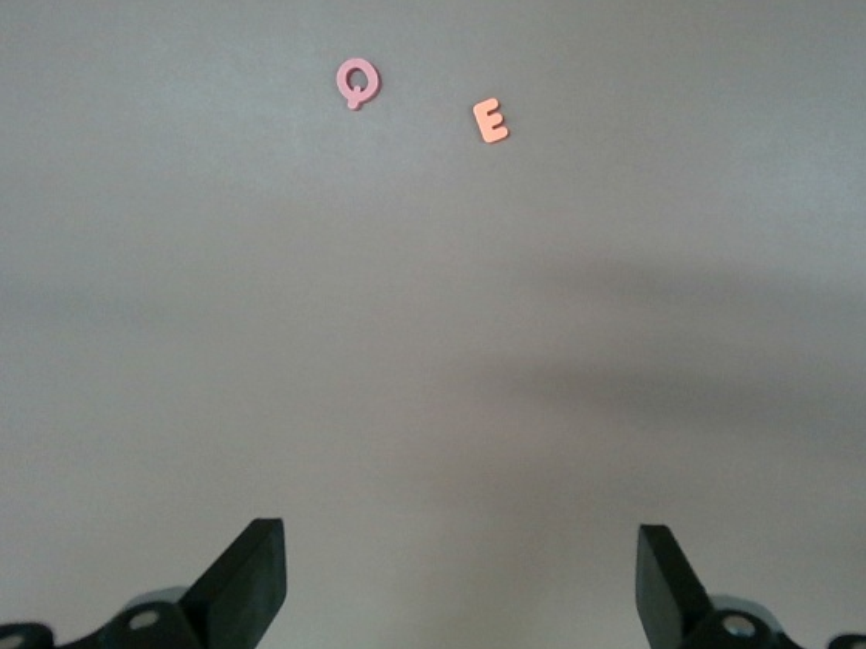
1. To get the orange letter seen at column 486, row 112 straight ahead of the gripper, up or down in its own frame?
You'd move up.
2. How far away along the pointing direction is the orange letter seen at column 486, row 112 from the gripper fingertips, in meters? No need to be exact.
0.34 meters or so.
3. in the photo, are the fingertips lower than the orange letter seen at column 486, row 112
Yes.
